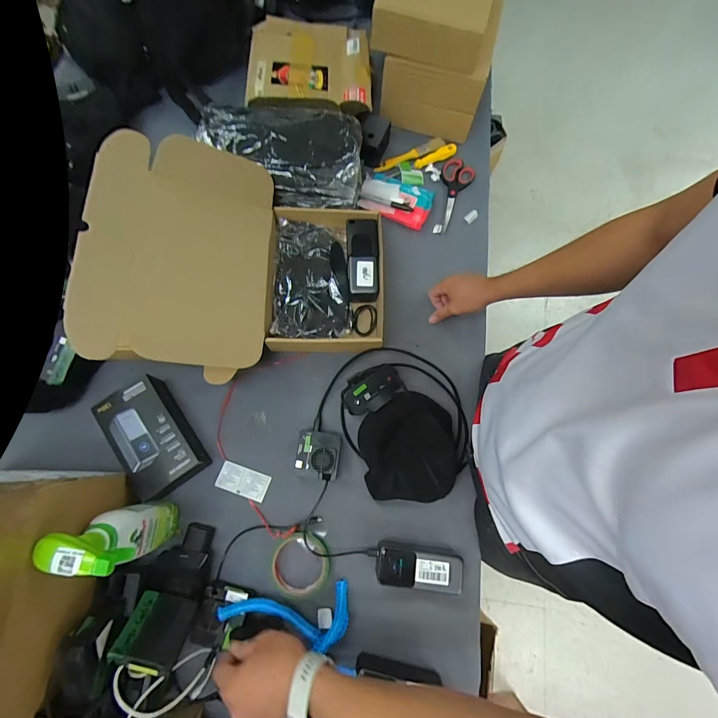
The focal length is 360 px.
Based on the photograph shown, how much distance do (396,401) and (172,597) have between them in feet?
1.415

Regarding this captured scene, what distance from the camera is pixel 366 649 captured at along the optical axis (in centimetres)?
54.8

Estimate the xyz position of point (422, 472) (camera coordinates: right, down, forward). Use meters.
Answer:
(0.106, 0.190, 0.595)

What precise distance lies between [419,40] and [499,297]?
1.604 feet

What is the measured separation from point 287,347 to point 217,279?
16.7 cm

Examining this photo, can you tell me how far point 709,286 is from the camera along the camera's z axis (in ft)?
0.669

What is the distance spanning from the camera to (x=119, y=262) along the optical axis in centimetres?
53.3

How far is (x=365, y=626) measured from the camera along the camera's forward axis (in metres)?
0.557

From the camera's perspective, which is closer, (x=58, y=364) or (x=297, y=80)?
(x=58, y=364)

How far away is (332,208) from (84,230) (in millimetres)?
401

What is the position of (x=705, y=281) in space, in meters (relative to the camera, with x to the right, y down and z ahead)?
(0.201, -0.045, 0.207)

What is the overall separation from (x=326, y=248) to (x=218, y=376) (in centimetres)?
32.9

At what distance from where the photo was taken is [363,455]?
613 mm

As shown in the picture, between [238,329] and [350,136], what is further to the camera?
[350,136]

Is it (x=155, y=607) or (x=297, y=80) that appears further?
(x=297, y=80)

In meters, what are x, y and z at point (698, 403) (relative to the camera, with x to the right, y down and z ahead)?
(0.181, 0.024, 0.190)

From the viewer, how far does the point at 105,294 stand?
1.669ft

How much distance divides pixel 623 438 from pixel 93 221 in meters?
0.674

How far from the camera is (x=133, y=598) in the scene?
0.495 metres

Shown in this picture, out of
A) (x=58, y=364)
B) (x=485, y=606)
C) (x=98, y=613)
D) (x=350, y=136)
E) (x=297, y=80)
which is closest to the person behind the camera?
(x=98, y=613)

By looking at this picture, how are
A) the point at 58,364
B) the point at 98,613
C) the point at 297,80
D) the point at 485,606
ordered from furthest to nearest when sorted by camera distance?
the point at 485,606 → the point at 297,80 → the point at 58,364 → the point at 98,613

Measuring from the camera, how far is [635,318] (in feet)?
0.807

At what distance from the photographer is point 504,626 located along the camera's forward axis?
1.205m
